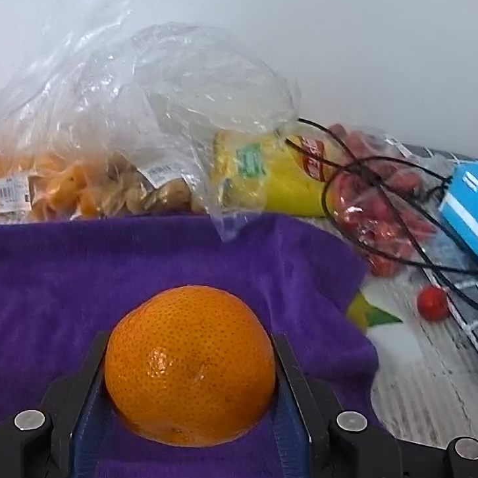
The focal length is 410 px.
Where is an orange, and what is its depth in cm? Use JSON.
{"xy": [188, 370], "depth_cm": 8.9}
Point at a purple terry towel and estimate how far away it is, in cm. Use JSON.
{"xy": [12, 305], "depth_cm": 30.2}
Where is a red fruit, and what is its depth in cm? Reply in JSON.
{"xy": [433, 305], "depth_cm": 26.2}
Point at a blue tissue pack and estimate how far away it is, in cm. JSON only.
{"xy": [477, 198], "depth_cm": 27.6}
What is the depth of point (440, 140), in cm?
46.2
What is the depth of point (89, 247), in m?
0.337
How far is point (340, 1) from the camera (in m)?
0.372
